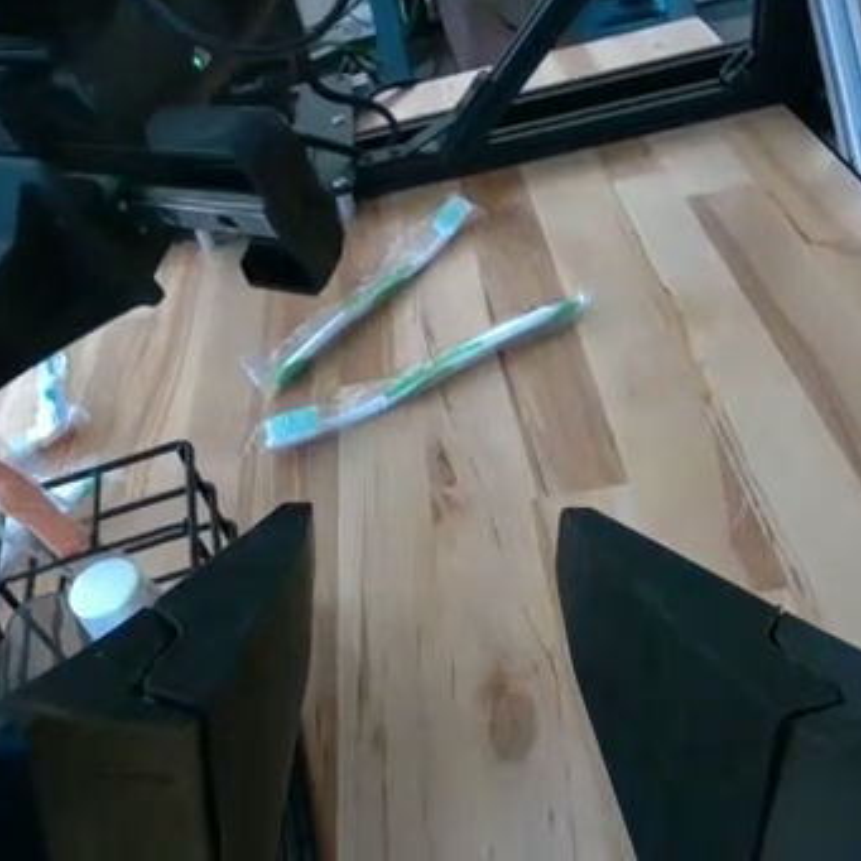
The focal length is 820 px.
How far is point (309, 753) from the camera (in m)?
0.30
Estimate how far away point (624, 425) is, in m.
0.38
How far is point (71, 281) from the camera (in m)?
0.23
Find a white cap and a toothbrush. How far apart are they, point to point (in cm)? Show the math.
White cap: pixel (112, 592), depth ≈ 24.8 cm
Toothbrush: pixel (359, 405), depth ≈ 43.2 cm
Difference in the image plane ≈ 9.5 cm
Depth difference = 43.2 - 24.8 = 18.4 cm
Total distance = √(difference in the image plane² + depth difference²) = √(9.5² + 18.4²) = 20.7 cm
